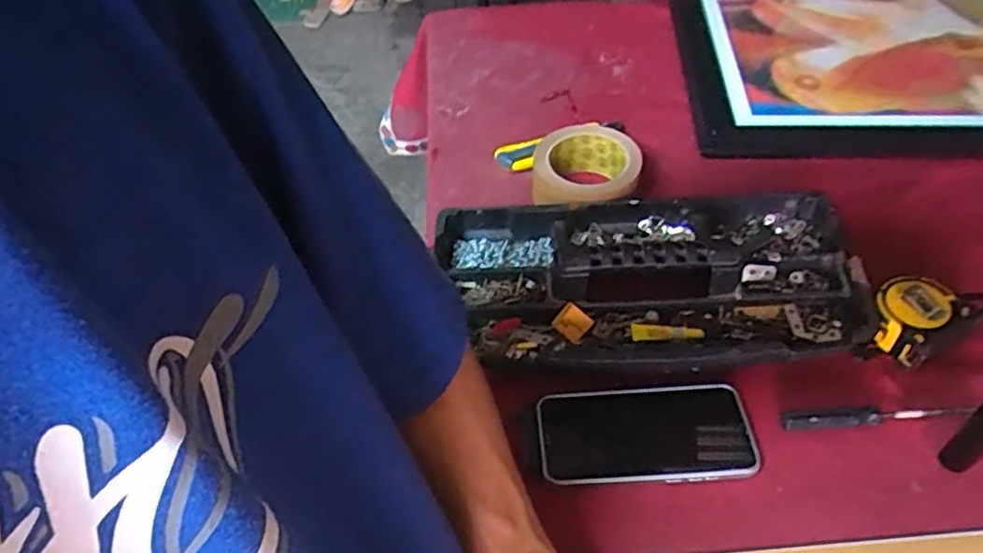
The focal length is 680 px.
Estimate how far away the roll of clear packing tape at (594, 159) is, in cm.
67.9
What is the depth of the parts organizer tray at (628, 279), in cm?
58.9
